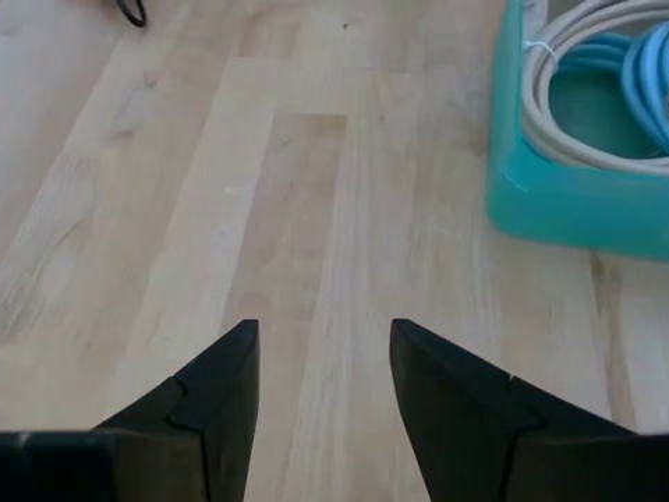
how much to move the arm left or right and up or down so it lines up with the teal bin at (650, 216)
Right 6.4 inches / up 0.0 inches.
